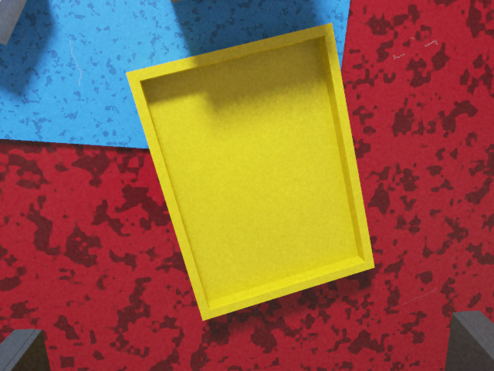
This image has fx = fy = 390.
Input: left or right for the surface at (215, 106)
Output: left
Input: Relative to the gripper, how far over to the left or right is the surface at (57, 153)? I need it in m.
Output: left: 0.082
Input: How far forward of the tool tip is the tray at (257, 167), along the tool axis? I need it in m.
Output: 0.097
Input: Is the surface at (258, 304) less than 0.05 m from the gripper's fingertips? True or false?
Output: False.
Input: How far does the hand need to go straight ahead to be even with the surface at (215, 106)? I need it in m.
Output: 0.096
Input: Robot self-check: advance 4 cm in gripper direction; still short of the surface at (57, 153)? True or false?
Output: True.
